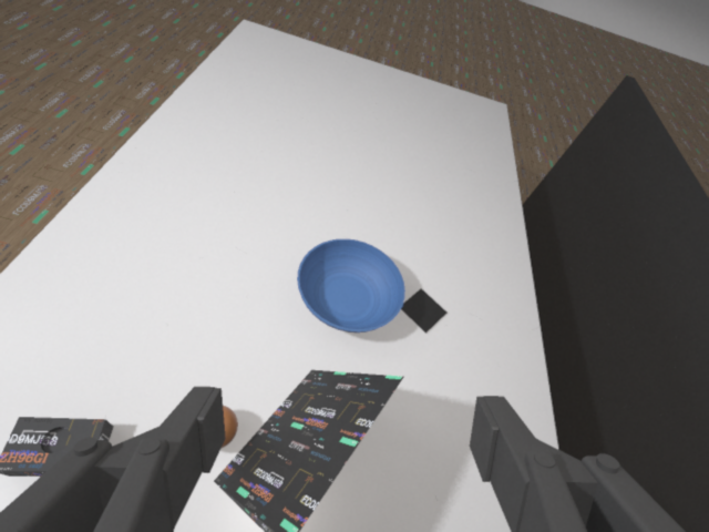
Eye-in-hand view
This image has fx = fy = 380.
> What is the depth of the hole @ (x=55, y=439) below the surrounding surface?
0.6 centimeters
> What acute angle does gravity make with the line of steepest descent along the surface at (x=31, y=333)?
90°
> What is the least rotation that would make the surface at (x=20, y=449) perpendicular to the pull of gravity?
0°
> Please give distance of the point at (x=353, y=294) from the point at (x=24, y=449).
34.9 centimeters
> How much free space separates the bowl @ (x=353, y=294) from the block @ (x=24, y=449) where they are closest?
21.3 centimeters
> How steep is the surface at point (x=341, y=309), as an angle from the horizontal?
0°
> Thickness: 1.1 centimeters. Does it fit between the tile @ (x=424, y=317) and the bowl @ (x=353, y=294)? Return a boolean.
True
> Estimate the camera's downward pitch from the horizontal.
52°
